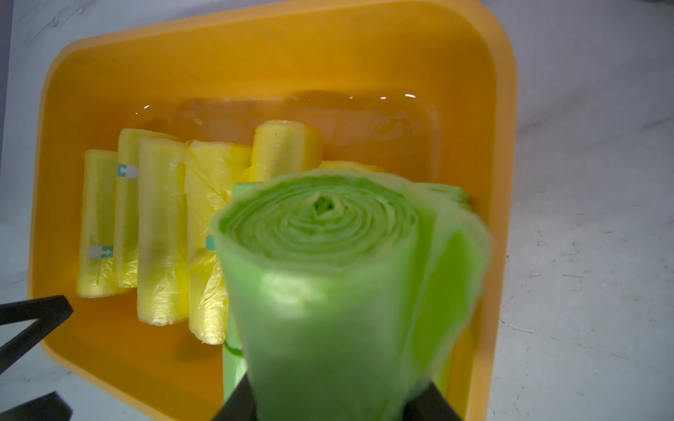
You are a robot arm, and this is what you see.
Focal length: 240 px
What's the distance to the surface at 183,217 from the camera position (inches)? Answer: It's about 7.1 in away.
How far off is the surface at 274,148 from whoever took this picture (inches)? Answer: 6.1 in or so.
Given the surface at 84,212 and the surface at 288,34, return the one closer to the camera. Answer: The surface at 288,34, it seems.
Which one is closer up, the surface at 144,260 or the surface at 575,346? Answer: The closer one is the surface at 575,346.
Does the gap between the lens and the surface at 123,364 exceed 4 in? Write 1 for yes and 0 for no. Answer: 1
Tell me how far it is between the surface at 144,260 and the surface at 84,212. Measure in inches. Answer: Roughly 3.8 in in a straight line.
